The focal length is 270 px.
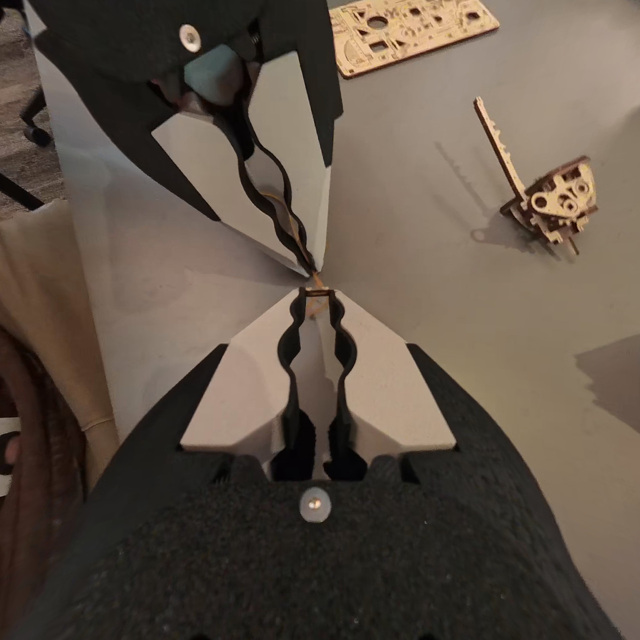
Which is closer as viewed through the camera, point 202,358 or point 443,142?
point 202,358

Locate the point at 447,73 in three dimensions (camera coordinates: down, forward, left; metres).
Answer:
(-0.230, 0.250, -0.118)

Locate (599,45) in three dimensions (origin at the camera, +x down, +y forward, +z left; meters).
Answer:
(-0.262, 0.256, -0.267)

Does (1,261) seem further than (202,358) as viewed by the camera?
Yes

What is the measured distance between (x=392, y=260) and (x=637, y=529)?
20.8 centimetres

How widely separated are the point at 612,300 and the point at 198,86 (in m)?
0.279

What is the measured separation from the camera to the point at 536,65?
0.250 metres

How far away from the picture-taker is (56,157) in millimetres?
1035

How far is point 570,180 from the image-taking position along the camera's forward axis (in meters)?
0.173

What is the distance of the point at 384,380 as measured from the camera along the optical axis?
0.080 m

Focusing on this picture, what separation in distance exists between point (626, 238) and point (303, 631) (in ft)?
0.986

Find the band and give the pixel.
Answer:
[316,277]

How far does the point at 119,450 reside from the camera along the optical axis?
0.063 meters

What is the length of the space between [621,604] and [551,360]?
0.416ft

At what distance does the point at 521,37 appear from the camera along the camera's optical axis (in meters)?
0.261

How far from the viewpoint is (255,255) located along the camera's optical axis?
0.660 feet

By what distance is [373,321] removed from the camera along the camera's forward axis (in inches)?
4.20

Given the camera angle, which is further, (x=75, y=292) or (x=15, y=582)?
(x=75, y=292)

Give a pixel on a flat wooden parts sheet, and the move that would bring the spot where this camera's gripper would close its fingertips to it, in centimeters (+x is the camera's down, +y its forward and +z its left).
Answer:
(412, 34), offset (-26.1, 10.7, -9.0)
